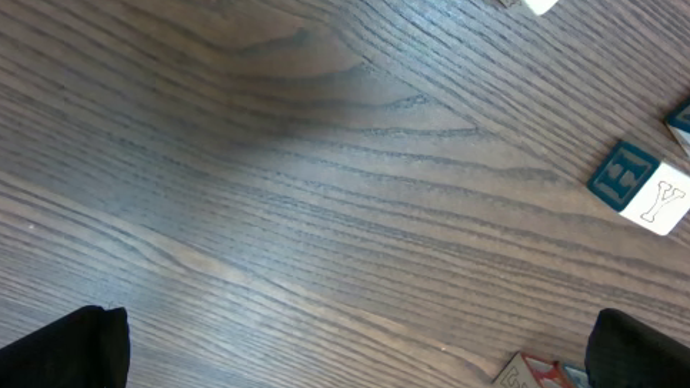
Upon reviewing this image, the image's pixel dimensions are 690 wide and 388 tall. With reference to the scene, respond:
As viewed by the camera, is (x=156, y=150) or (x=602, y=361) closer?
(x=602, y=361)

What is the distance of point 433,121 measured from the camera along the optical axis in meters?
0.22

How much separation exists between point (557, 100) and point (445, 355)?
0.537 ft

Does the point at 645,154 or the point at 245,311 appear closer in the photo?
the point at 645,154

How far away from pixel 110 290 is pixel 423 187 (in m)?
0.17

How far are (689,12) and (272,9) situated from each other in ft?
0.62

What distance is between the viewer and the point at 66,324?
8.1 cm

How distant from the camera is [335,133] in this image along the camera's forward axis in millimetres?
216

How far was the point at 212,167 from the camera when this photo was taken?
216 mm

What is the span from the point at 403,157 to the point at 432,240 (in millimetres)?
51

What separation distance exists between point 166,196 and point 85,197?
0.123 feet

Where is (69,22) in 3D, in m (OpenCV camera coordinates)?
(-0.111, -0.069, 0.181)

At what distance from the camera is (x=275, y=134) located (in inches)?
8.37

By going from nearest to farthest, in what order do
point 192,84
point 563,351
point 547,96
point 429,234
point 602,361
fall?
point 602,361
point 192,84
point 547,96
point 429,234
point 563,351

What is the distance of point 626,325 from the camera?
0.08 meters

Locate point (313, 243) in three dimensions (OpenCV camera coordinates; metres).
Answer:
(-0.016, 0.025, 0.241)

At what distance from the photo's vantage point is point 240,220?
0.23 metres

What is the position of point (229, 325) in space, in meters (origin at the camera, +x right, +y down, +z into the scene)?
(-0.064, 0.073, 0.259)

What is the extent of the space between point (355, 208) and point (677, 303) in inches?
8.54

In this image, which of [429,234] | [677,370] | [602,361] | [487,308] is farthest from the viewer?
[487,308]

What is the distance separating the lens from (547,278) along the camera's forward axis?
10.62 inches

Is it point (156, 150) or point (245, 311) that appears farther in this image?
point (245, 311)

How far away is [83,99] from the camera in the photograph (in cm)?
19.6
